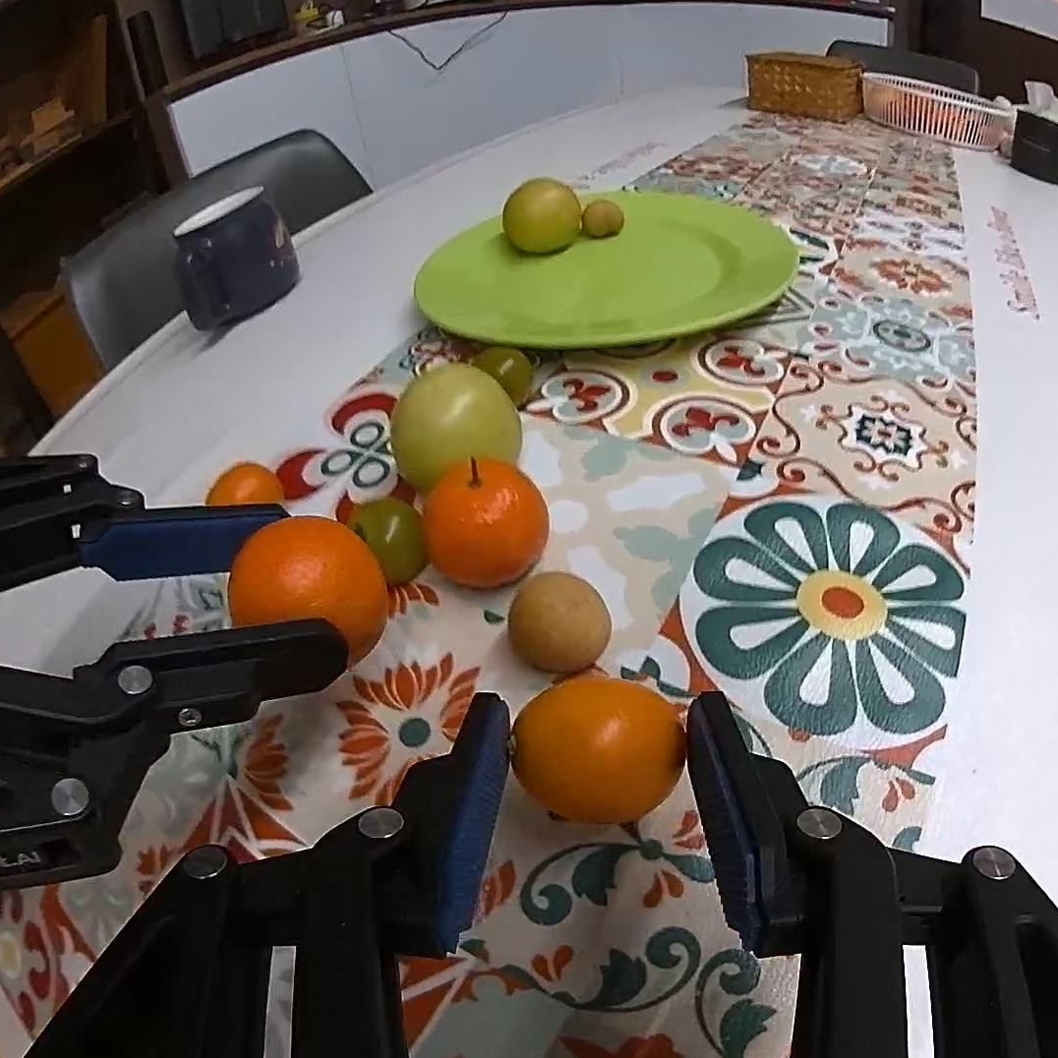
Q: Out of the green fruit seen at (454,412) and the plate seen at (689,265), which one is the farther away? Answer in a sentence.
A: Of the green fruit seen at (454,412) and the plate seen at (689,265), the one with the larger depth is the plate.
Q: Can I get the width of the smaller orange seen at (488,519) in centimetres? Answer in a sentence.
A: For the smaller orange seen at (488,519), the width is 3.8 cm.
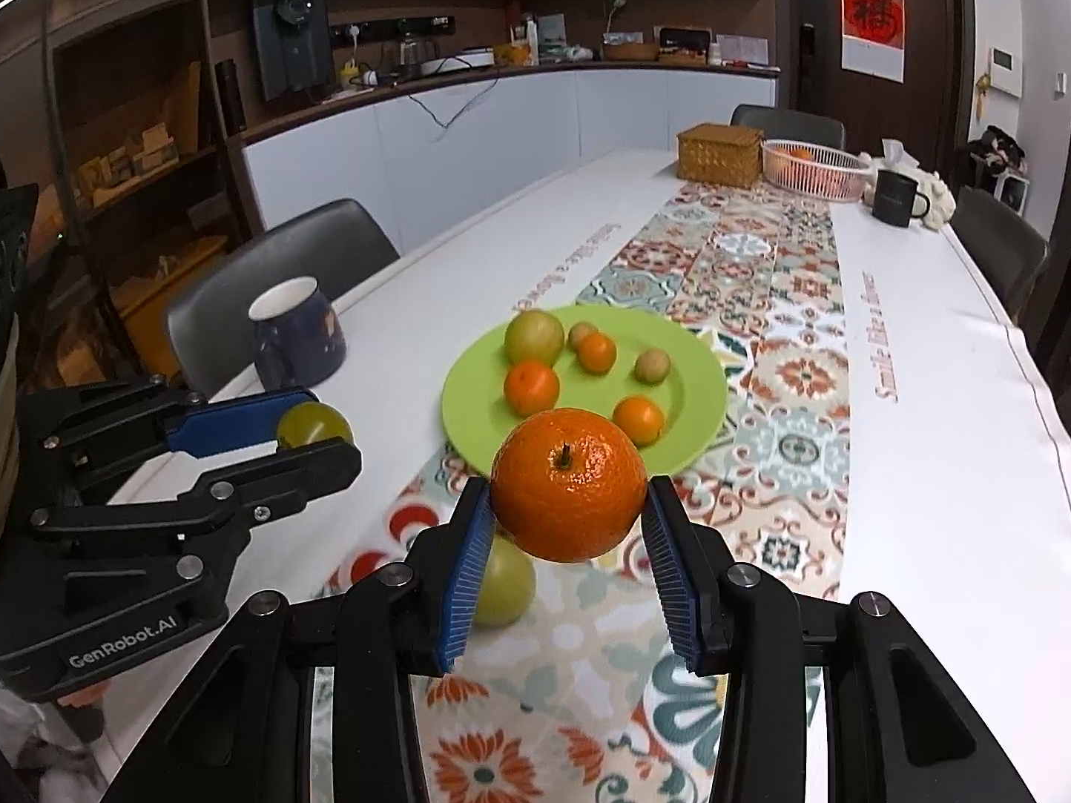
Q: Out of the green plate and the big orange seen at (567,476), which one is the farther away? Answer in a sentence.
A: Of the green plate and the big orange seen at (567,476), the one with the larger depth is the green plate.
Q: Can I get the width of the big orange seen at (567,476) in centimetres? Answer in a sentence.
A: For the big orange seen at (567,476), the width is 3.8 cm.
